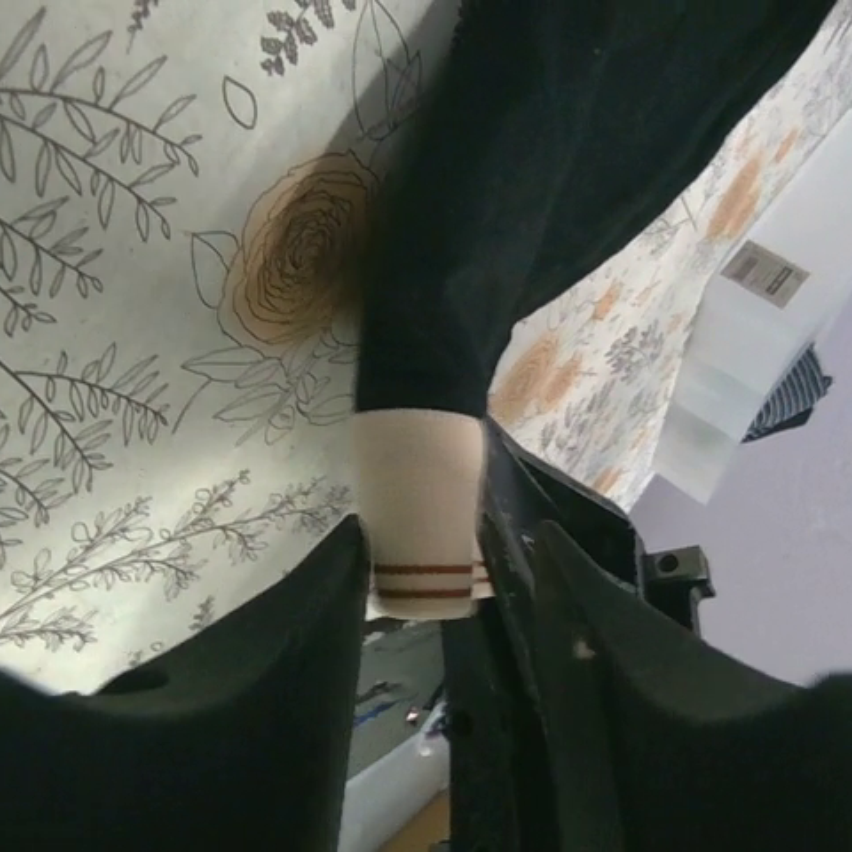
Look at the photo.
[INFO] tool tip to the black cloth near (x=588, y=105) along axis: 69 millimetres
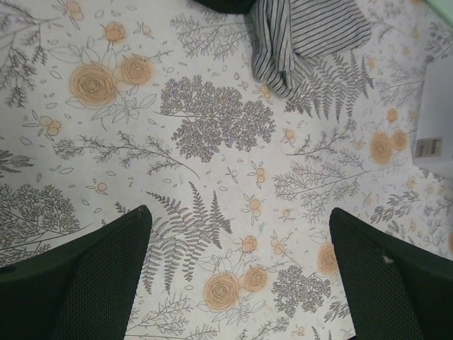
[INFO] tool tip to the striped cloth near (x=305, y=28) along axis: 268 millimetres
